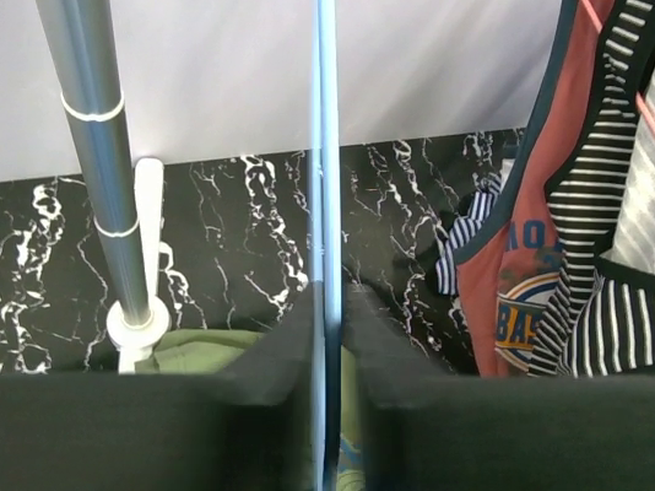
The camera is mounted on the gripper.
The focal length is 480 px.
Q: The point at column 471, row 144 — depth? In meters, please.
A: That's 0.727 m.
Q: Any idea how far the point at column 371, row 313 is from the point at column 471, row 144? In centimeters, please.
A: Estimated: 67.1 cm.
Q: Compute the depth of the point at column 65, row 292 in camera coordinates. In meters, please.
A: That's 0.493 m.
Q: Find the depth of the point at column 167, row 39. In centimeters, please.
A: 40.6 cm, roughly.
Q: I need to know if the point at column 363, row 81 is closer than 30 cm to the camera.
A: nope
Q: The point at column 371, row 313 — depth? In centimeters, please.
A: That's 11.4 cm.
